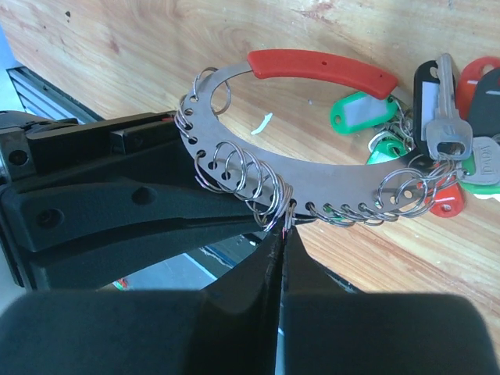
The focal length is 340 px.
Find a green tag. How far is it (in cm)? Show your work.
Location: (360, 111)
Edges: (330, 121), (394, 99)
Size in the image = √((394 - 330)² + (121 - 99)²) = 68 px
True size ≈ 4.3 cm
Depth = focal length × true size / size in the image = 340 × 4.3 / 68 = 21.5 cm
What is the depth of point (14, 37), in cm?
51.7
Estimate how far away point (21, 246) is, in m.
0.125
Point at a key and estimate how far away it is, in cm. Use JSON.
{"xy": [447, 129], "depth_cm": 15.4}
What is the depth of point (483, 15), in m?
0.149
